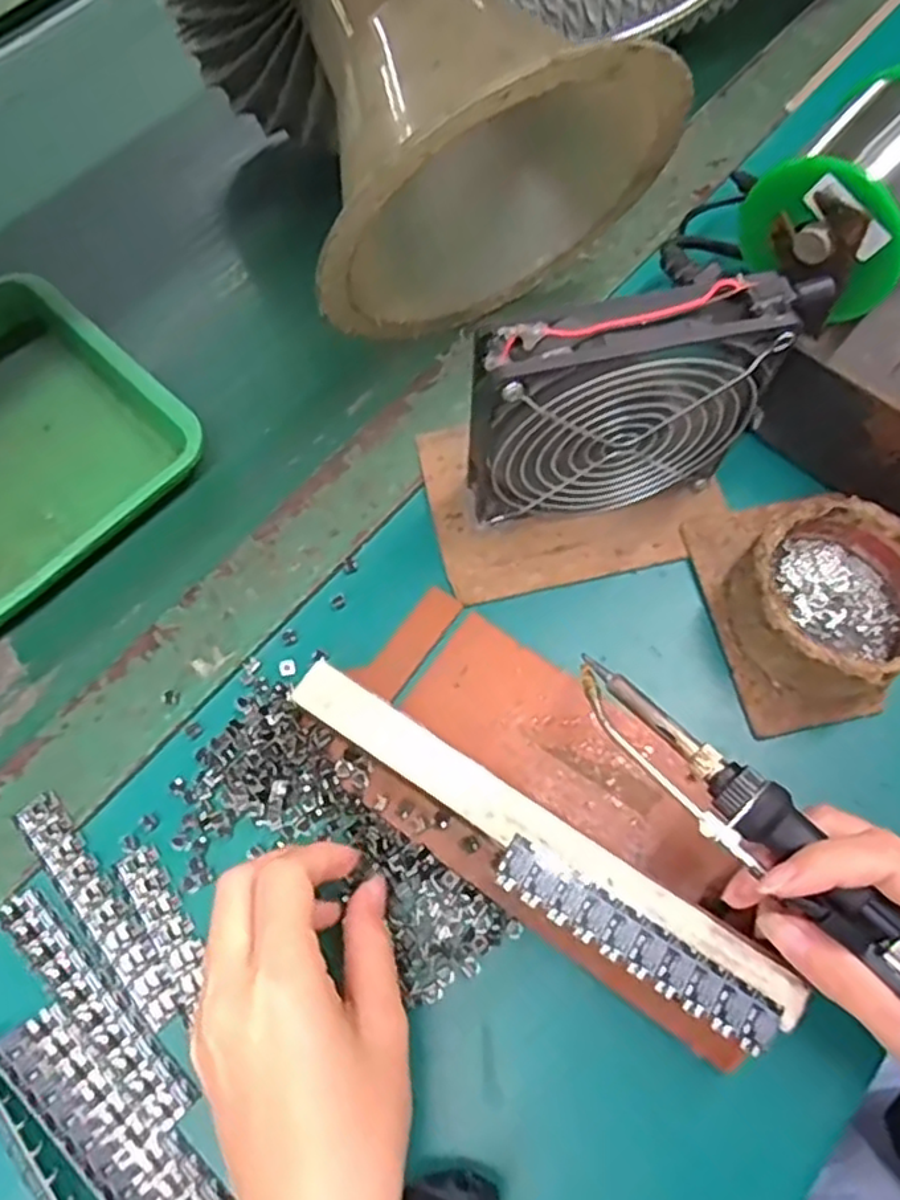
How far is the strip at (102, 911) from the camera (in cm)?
32.6
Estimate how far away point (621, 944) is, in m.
0.283
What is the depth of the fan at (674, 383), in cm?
34.0
